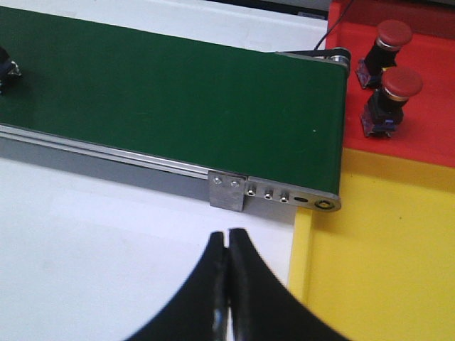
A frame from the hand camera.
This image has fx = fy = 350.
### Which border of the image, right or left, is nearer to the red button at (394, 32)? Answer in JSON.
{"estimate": "right"}

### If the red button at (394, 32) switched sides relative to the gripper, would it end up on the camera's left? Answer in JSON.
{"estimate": "yes"}

